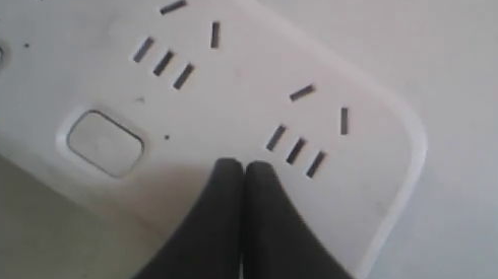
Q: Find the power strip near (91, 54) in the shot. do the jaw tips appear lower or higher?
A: lower
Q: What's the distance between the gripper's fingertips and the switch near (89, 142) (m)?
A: 0.043 meters
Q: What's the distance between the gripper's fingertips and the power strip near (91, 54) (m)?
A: 0.057 meters
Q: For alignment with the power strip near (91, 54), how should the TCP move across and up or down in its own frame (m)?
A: left by 0.038 meters, up by 0.039 meters
